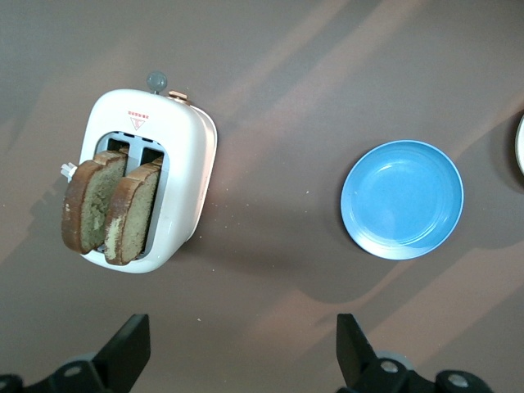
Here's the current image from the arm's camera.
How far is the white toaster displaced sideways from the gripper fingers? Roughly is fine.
11 centimetres left
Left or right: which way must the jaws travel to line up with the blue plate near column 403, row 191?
right
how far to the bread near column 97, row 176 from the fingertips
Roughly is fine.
24 centimetres
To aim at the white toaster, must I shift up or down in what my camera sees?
up
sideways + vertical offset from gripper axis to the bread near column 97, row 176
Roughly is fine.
16 centimetres left, then 7 centimetres up
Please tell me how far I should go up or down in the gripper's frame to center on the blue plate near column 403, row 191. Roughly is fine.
4 centimetres up
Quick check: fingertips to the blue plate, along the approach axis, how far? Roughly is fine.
38 centimetres
